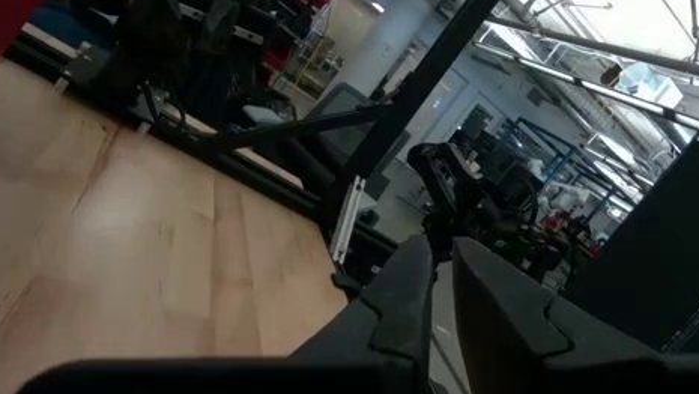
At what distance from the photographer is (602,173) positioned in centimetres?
526.4

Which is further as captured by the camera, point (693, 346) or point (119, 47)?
point (693, 346)

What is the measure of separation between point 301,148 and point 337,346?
7.410 ft

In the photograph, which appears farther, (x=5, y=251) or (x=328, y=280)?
(x=328, y=280)

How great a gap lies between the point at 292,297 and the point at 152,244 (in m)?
0.166

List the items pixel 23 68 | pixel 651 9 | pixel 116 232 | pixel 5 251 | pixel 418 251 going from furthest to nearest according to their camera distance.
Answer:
pixel 651 9, pixel 23 68, pixel 116 232, pixel 5 251, pixel 418 251

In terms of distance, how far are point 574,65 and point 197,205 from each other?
18.511 ft

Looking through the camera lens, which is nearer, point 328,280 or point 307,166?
point 328,280

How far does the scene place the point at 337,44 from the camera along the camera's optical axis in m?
5.655

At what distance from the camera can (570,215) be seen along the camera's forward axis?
5.313 meters

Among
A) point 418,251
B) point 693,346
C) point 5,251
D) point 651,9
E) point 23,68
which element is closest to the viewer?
point 418,251

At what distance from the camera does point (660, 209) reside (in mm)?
2060

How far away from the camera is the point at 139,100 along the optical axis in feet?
2.320

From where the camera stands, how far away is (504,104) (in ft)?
18.229

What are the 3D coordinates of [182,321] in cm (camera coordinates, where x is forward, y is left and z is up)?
(42.1, 13.7, -10.2)

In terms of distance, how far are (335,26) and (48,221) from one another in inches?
218.84

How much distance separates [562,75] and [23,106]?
5.584m

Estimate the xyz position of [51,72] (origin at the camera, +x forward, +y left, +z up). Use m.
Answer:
(0.658, 0.381, 0.160)

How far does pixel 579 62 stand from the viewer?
526.4cm

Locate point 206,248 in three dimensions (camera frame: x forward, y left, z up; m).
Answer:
(0.539, 0.151, -0.055)

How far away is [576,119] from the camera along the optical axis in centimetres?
540.9

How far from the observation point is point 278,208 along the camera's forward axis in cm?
78.4

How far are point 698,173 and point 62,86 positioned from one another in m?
2.346
